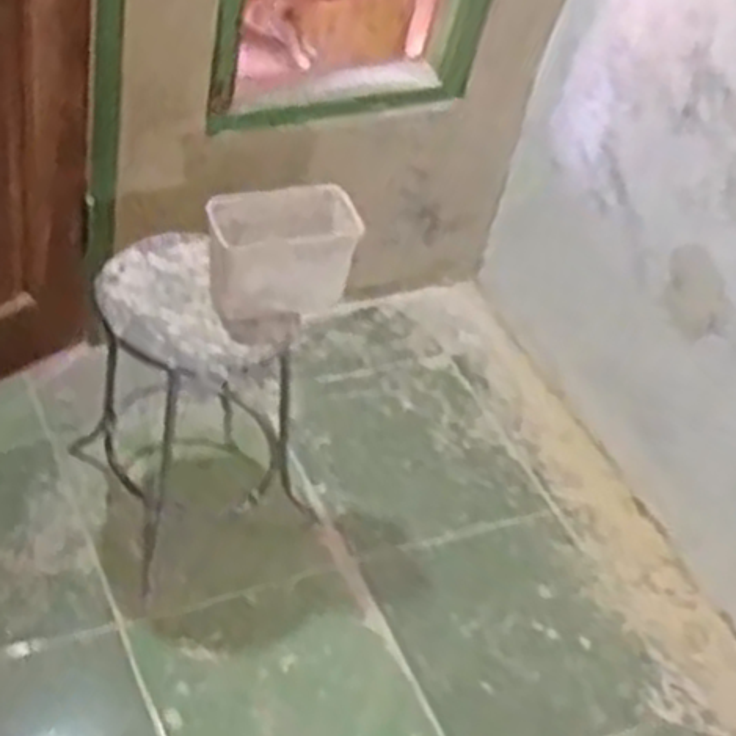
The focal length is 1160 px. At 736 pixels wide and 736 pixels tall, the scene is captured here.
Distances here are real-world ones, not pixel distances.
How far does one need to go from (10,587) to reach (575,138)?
1242 millimetres

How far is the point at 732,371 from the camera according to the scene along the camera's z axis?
1.925 metres

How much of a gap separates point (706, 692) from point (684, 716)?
5.8 centimetres

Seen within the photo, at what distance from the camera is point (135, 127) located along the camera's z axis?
183.7 centimetres

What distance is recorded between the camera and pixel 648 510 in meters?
2.122

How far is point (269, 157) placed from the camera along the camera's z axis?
195.6 centimetres

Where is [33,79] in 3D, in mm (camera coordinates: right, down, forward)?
(-489, -422, 1656)

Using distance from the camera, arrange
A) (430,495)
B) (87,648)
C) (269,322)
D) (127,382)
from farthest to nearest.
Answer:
(430,495)
(127,382)
(87,648)
(269,322)

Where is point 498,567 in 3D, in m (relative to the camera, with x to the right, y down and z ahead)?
(0.216, 0.341, 2.009)

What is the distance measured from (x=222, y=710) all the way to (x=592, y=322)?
97.8 cm

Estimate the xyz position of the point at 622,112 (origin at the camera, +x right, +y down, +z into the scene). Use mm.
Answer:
(404, -413, 1983)

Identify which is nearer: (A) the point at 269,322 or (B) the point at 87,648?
(A) the point at 269,322

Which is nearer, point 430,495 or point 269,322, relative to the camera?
point 269,322

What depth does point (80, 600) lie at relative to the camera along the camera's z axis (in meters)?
1.826

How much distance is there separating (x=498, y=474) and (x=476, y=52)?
2.479 ft

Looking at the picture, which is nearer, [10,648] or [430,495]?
[10,648]

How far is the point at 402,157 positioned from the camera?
211.6cm

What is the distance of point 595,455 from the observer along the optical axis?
7.269ft

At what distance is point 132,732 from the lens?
172.7 cm

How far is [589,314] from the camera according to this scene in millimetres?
2182

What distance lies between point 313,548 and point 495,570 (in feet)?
1.031

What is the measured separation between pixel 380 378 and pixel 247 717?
0.806 metres

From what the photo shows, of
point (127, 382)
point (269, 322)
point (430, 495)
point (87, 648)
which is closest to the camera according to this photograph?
point (269, 322)
